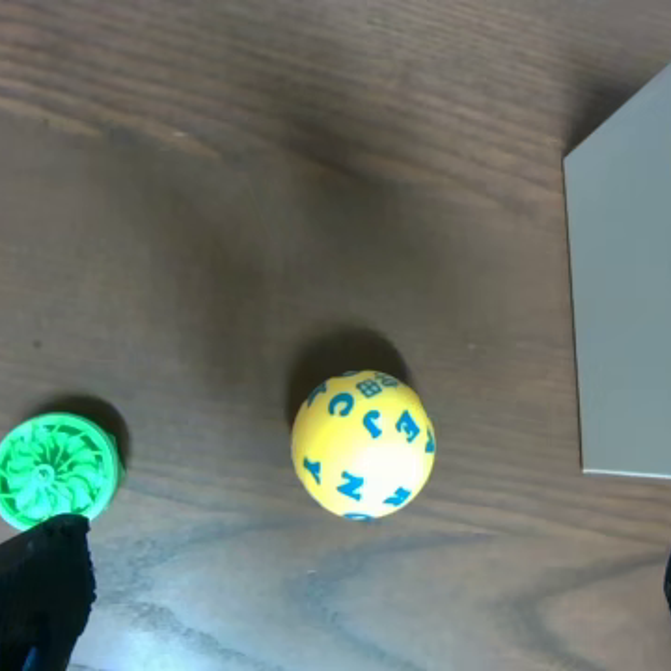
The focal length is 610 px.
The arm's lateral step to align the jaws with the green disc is thirteen centimetres to the left.
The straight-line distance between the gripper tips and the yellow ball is sixteen centimetres.
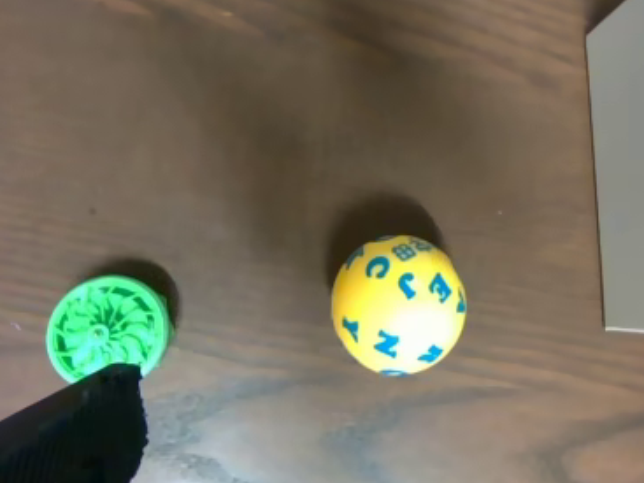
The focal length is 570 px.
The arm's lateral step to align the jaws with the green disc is fourteen centimetres to the left.
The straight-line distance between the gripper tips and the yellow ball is sixteen centimetres.
